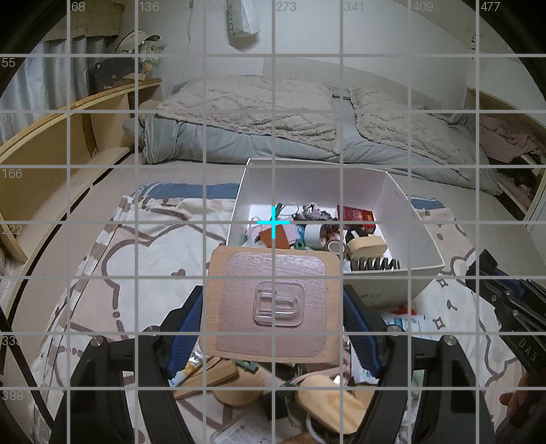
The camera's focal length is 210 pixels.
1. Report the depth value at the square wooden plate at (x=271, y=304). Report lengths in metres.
0.100
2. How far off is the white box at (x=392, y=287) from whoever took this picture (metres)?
0.249
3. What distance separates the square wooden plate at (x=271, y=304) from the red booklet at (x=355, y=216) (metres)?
0.385
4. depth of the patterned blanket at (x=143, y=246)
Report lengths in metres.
0.362
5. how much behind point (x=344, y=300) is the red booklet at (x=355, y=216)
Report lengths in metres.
0.331
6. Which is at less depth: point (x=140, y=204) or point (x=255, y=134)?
point (x=140, y=204)
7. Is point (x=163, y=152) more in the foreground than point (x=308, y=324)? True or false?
false
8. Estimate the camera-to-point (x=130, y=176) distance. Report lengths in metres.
0.581
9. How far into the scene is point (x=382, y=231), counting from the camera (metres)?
0.428
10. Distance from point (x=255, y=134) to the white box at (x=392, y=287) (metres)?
0.638
